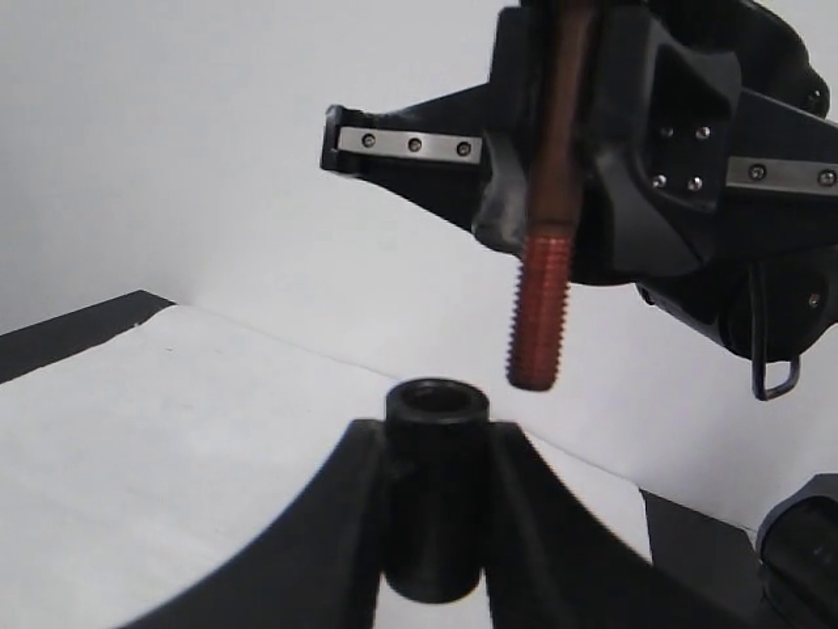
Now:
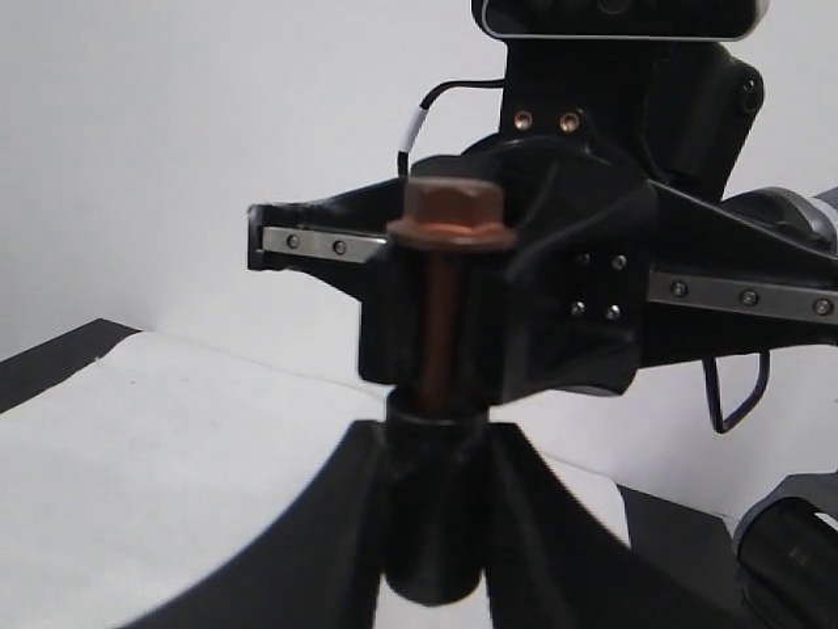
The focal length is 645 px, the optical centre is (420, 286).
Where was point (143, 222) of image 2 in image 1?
[189, 197]
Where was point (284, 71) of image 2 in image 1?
[335, 55]
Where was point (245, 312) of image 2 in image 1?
[280, 291]
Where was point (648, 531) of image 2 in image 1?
[671, 539]
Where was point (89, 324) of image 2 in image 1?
[130, 294]
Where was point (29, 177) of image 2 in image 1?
[84, 148]
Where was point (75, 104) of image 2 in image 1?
[133, 79]
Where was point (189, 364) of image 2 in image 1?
[223, 338]
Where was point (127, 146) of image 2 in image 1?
[179, 122]
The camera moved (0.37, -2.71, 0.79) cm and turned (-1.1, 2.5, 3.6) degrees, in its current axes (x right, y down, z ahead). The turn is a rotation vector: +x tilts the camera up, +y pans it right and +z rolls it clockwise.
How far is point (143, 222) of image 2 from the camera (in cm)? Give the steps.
Match in image 1: (189, 197)
Lens distortion: small
With the camera's turn undone = (189, 197) rotated by (1.1, -2.5, -3.6) degrees = (150, 199)
Parallax in y = 199 − 222 = -23 px
Pixels from centre = 199 − 286 = -87 px
Depth = (focal length × move down − pixels from centre × move ahead) ÷ parallax = (645 × (-2.71) − (-87) × 0.79) ÷ (-23) = (-1747.95 − (-68.73)) ÷ (-23) = -1679.22 ÷ (-23) = 73.0 cm
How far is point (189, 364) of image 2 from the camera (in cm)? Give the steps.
Match in image 1: (223, 338)
Lens distortion: small
With the camera's turn undone = (223, 338) rotated by (1.1, -2.5, -3.6) degrees = (195, 340)
Parallax in y = 340 − 364 = -24 px
Pixels from centre = 340 − 286 = 54 px
Depth = (focal length × move down − pixels from centre × move ahead) ÷ parallax = (645 × (-2.71) − 54 × 0.79) ÷ (-24) = (-1747.95 − 42.66) ÷ (-24) = -1790.61 ÷ (-24) = 74.6 cm
